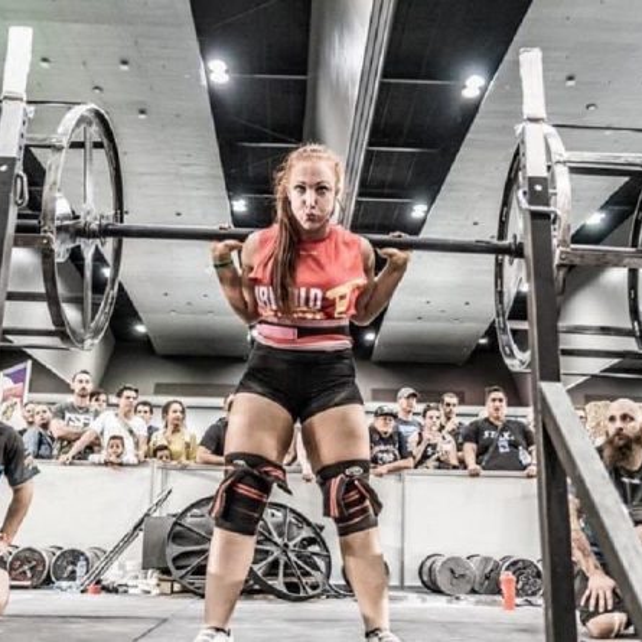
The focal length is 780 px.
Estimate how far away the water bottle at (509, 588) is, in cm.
483.2
